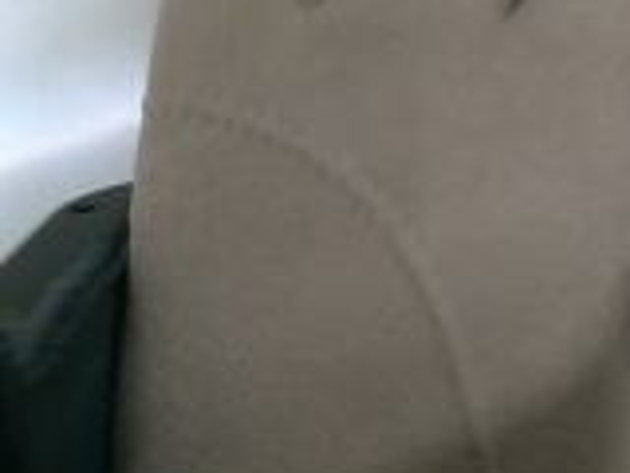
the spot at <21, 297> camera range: 73 millimetres
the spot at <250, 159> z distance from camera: 84 millimetres
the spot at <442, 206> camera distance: 82 millimetres
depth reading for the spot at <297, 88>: 85 millimetres
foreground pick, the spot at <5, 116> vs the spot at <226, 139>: the spot at <226, 139>
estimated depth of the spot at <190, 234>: 83 millimetres
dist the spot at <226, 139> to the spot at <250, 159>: 3 millimetres
